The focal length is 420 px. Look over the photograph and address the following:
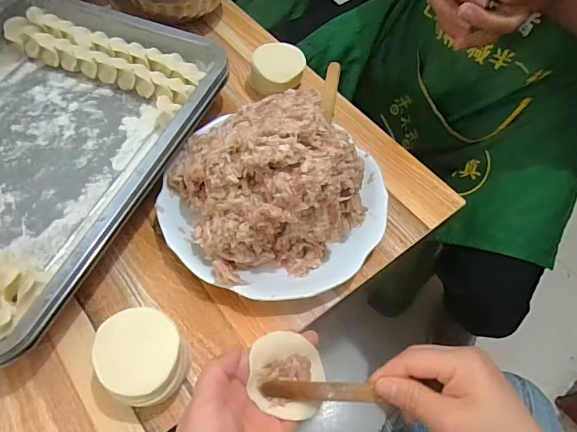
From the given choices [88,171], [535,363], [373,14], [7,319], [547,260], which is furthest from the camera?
[535,363]

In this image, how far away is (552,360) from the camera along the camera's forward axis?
3.364ft

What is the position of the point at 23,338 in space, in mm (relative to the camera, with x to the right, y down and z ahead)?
(-188, 87, 300)

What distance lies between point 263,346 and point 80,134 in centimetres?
30.3

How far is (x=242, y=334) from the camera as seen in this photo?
1.200ft

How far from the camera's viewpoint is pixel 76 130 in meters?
0.452

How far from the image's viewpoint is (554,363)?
3.360 ft

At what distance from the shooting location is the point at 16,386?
0.335 metres

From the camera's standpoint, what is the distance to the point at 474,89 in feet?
2.160

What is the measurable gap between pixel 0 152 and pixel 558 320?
1213 mm

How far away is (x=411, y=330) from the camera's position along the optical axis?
1.077m

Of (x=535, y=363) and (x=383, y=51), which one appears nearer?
(x=383, y=51)

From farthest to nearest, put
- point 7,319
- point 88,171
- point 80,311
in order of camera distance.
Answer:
1. point 88,171
2. point 80,311
3. point 7,319

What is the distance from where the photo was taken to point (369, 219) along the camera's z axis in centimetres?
41.5

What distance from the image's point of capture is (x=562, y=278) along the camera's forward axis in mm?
1143

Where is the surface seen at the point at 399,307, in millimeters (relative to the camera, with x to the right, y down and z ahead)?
(285, 235, 1082)

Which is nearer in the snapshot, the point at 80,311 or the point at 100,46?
the point at 80,311

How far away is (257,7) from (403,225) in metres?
0.642

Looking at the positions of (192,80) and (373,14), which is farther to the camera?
(373,14)

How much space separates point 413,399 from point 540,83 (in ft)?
1.783

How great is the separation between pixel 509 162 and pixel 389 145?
0.263 meters

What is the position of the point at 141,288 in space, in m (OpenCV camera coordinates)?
(-0.134, 0.066, 0.385)

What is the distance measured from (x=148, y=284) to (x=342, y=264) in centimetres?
17.8
